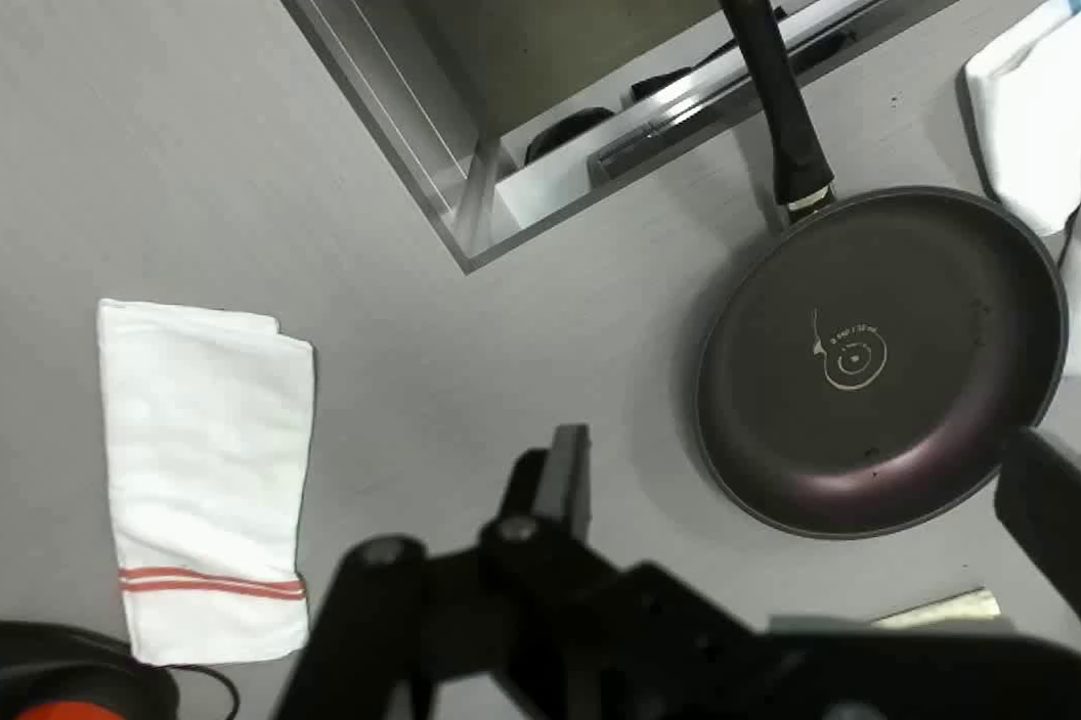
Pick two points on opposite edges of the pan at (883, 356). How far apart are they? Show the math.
Physical size ~ 24.3 cm
Opposite edges: (756, 266), (1061, 286)
Apparent size = sqrt((1061 - 756)**2 + (286 - 266)**2) = 306 px
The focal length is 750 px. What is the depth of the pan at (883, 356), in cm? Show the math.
Distance from the camera = focal length * physical size / apparent size = 750 * 24.3 / 306 = 59.6 cm
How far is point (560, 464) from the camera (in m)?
0.137
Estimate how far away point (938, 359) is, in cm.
66.3
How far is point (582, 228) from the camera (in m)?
0.588
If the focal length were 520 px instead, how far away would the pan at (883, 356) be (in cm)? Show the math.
Distance from the camera = focal length * physical size / apparent size = 520 * 24.3 / 306 = 41.3 cm
